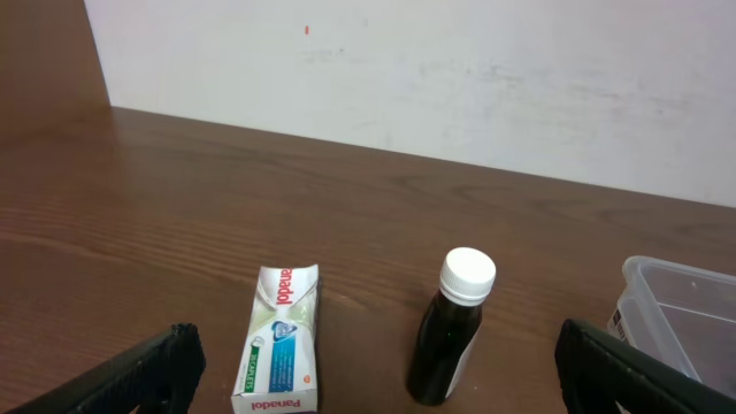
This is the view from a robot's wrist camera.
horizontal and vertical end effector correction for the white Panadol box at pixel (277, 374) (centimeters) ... 5.8 to the left and 12.3 down
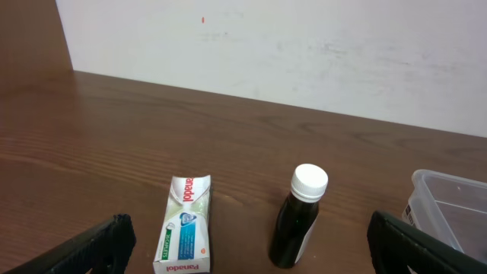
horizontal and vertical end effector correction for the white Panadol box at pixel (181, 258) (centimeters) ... 5.8 to the left and 12.5 down
